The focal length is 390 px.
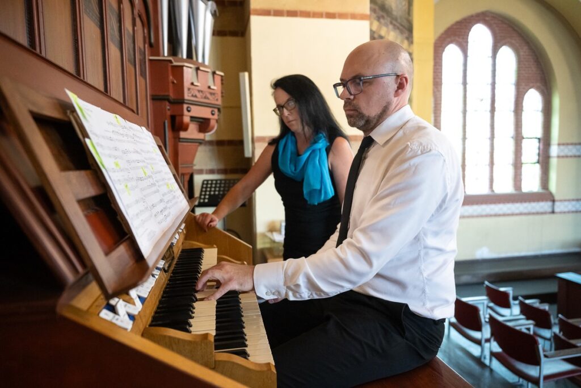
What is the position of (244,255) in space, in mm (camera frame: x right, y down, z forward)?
(-241, 323, 2070)

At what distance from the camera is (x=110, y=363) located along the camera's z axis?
0.68m

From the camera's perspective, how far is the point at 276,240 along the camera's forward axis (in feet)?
14.5

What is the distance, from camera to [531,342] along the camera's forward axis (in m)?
2.99

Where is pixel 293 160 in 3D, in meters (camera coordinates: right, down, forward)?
(0.02, -0.20, 2.35)

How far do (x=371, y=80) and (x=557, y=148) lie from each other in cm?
855

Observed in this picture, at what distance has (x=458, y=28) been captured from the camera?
7824 millimetres

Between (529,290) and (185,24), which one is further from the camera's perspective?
(529,290)

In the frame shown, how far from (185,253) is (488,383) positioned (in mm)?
3362

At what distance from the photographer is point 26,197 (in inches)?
25.0

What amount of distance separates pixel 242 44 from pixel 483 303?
14.7ft

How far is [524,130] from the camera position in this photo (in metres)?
8.37

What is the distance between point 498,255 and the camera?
795cm

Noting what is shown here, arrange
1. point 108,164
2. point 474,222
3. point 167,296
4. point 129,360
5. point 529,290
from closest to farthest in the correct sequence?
point 129,360, point 108,164, point 167,296, point 529,290, point 474,222

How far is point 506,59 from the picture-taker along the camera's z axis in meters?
8.19

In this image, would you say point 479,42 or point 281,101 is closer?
point 281,101

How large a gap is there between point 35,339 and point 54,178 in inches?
10.7

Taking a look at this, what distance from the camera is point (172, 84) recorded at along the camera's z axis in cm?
313

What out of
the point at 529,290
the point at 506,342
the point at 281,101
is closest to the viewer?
the point at 281,101

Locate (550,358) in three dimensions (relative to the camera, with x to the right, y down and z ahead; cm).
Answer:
(194, 122, 292)

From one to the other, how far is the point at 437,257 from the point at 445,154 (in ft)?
1.20

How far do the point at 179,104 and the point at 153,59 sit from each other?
386mm

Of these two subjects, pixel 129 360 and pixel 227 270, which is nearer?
pixel 129 360
